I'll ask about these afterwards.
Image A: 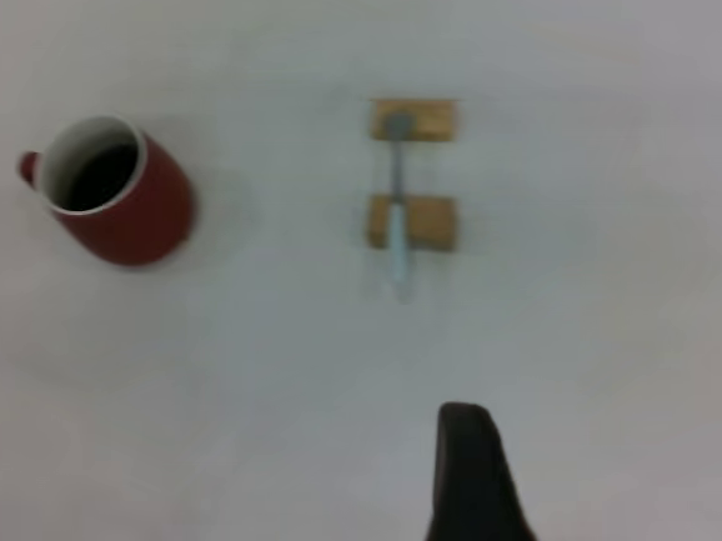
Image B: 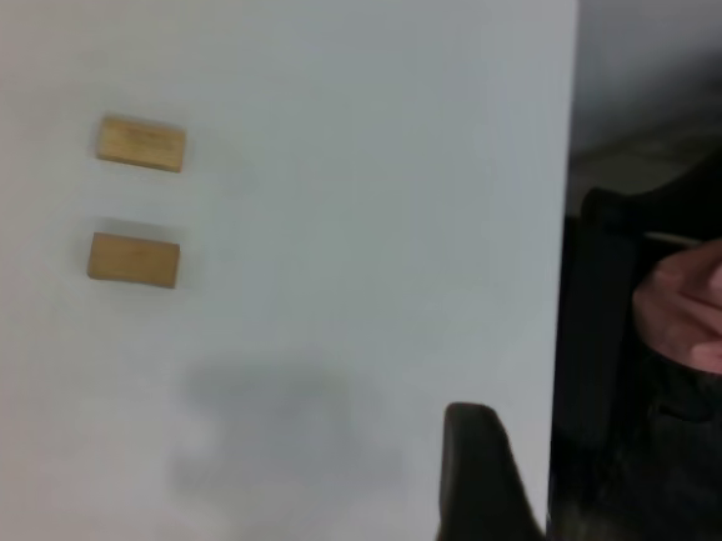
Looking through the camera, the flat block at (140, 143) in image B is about 574 mm away.
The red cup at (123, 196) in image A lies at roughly 495 mm from the camera.
